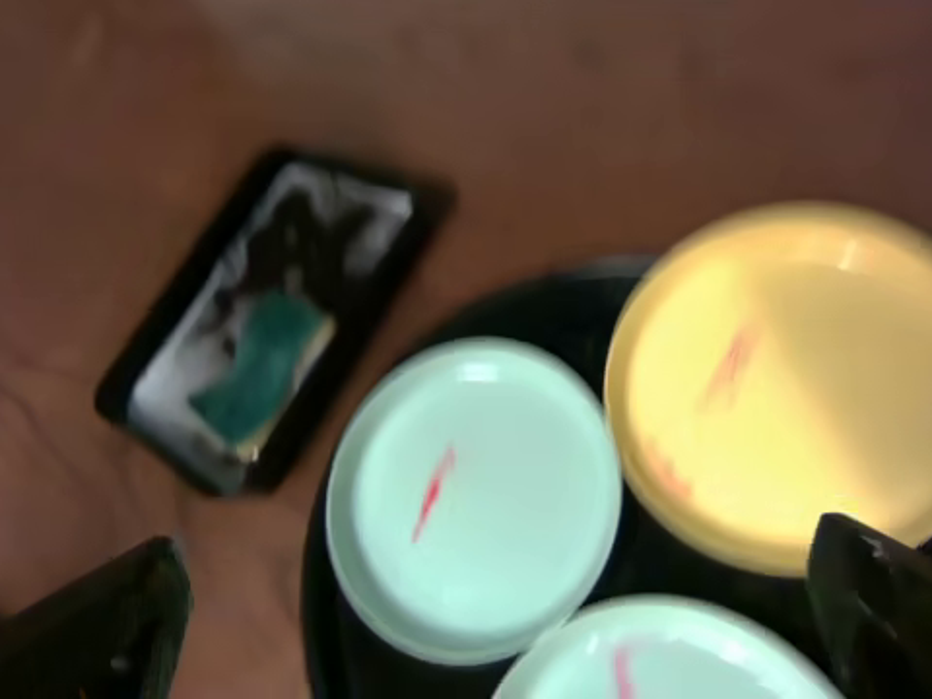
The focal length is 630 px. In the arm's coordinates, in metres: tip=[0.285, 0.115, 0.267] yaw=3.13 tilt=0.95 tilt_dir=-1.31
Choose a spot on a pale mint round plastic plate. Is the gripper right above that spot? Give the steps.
Pale mint round plastic plate: at (474, 492)
Going straight down, the gripper lands at: (661, 643)
Offset right in the image ≈ -0.102 m
Offset up in the image ≈ 0.085 m
Image right, in the arm's axes = (cos(yaw), sin(yaw)) = (cos(3.13), sin(3.13)) = (-1.000, 0.012)
Image up, in the arm's axes = (-sin(yaw), cos(yaw)) = (-0.012, -1.000)
Move = offset right × image right + offset up × image up = -0.102 × (-1.000, 0.012) + 0.085 × (-0.012, -1.000) = (0.101, -0.086) m
New position = tip + move = (0.285, 0.115) + (0.101, -0.086) = (0.386, 0.029) m
Distance to move = √(0.101² + (-0.086)²) = 0.133 m
Lined up (within 0.02 m)? 0.133 ≥ 0.02, so no
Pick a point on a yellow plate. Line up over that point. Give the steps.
Yellow plate: at (810, 381)
Going straight down, the gripper lands at: (661, 643)
Offset right in the image ≈ 0.091 m
Offset up in the image ≈ 0.122 m
Image right, in the arm's axes = (cos(yaw), sin(yaw)) = (cos(3.13), sin(3.13)) = (-1.000, 0.012)
Image up, in the arm's axes = (-sin(yaw), cos(yaw)) = (-0.012, -1.000)
Move = offset right × image right + offset up × image up = 0.091 × (-1.000, 0.012) + 0.122 × (-0.012, -1.000) = (-0.092, -0.121) m
New position = tip + move = (0.285, 0.115) + (-0.092, -0.121) = (0.193, -0.006) m
Distance to move = √((-0.092)² + (-0.121)²) = 0.152 m
Lined up already (within 0.02 m)? 0.152 ≥ 0.02, so no
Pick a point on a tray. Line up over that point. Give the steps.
Tray: at (556, 311)
Going straight down, the gripper lands at: (661, 643)
Offset right in the image ≈ -0.044 m
Offset up in the image ≈ 0.196 m
Image right, in the arm's axes = (cos(yaw), sin(yaw)) = (cos(3.13), sin(3.13)) = (-1.000, 0.012)
Image up, in the arm's axes = (-sin(yaw), cos(yaw)) = (-0.012, -1.000)
Move = offset right × image right + offset up × image up = -0.044 × (-1.000, 0.012) + 0.196 × (-0.012, -1.000) = (0.042, -0.197) m
New position = tip + move = (0.285, 0.115) + (0.042, -0.197) = (0.327, -0.082) m
Distance to move = √(0.042² + (-0.197)²) = 0.201 m
Lined up already (within 0.02 m)? 0.201 ≥ 0.02, so no
